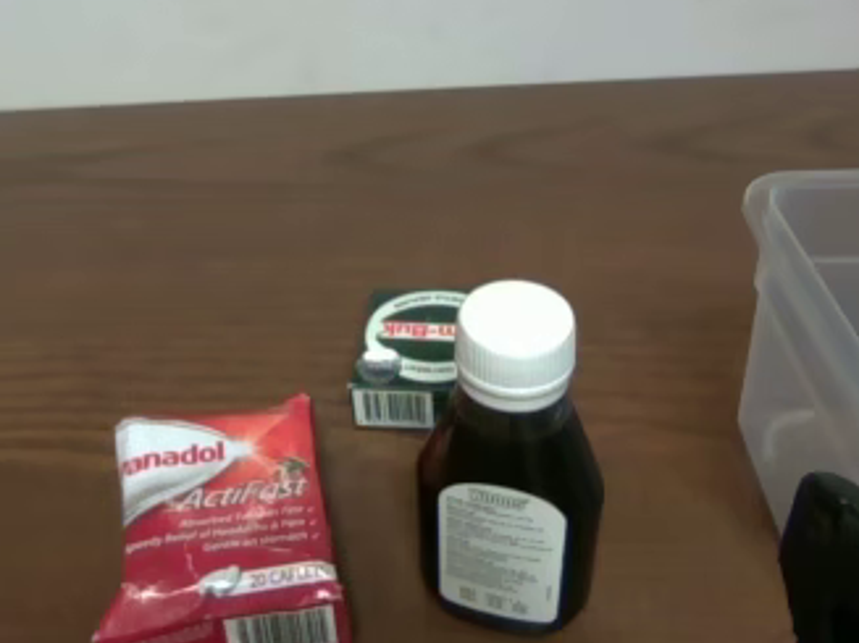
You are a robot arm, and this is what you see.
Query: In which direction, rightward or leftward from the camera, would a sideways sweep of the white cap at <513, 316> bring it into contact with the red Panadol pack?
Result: leftward
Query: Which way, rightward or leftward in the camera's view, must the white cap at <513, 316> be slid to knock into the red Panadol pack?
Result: leftward
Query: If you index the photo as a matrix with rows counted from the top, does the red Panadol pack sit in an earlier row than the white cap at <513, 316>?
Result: no
